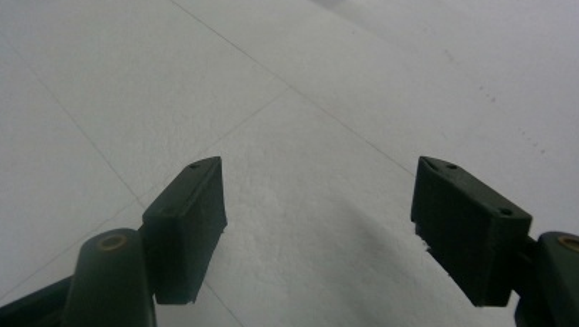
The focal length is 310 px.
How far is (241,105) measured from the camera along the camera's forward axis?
0.160m

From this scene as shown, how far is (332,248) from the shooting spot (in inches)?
4.87

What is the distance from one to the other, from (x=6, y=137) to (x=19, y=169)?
0.022 m

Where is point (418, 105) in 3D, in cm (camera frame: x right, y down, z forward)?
(6.9, -3.1, 16.3)

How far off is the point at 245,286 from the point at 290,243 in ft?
0.077

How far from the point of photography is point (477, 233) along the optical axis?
71 millimetres

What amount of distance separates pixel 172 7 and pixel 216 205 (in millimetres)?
168

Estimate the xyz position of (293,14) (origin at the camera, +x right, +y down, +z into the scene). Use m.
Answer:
(0.003, -0.097, 0.200)

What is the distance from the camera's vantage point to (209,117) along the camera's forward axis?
0.512 feet

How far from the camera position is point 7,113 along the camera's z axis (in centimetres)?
15.4

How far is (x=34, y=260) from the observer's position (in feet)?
0.391

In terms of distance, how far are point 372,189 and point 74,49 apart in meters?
0.185

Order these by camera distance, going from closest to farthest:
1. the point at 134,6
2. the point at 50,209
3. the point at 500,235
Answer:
1. the point at 500,235
2. the point at 50,209
3. the point at 134,6

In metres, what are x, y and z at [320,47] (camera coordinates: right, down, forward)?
(0.019, -0.070, 0.185)

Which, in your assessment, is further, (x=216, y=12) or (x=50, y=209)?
(x=216, y=12)

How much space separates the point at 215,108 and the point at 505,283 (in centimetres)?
13.7

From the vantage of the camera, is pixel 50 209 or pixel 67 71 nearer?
pixel 50 209

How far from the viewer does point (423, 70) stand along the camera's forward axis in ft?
0.580

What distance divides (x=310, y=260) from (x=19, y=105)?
0.541 feet

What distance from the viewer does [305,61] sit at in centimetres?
17.8

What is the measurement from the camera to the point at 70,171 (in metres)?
0.139

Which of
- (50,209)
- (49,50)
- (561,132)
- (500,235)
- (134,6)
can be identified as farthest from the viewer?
(134,6)
